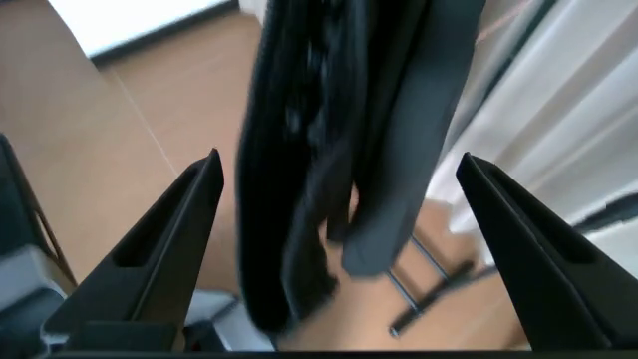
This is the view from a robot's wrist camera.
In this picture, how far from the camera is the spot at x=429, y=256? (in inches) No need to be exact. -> 48 inches
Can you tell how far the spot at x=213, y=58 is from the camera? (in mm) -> 1685 millimeters
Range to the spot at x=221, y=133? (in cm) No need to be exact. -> 148 centimeters
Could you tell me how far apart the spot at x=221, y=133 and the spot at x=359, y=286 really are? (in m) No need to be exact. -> 0.89 meters
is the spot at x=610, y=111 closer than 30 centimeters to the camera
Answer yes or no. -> No
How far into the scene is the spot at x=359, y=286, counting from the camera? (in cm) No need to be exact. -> 117 centimeters
